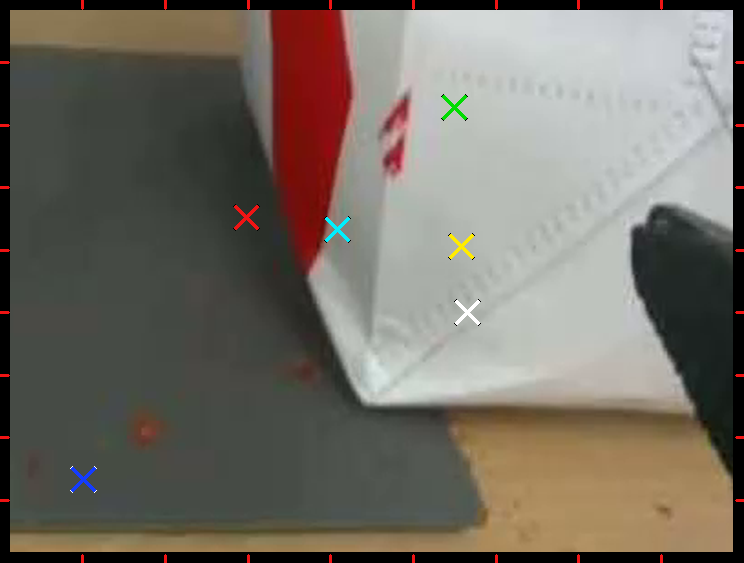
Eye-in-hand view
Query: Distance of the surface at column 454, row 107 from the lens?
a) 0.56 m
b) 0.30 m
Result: b)
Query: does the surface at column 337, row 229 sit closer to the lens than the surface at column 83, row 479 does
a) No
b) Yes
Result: a)
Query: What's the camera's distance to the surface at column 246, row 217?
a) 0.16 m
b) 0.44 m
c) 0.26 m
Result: b)
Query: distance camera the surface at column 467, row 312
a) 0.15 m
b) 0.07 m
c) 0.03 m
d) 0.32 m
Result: d)
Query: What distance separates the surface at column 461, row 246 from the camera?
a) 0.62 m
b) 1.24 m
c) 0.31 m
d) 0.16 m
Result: c)
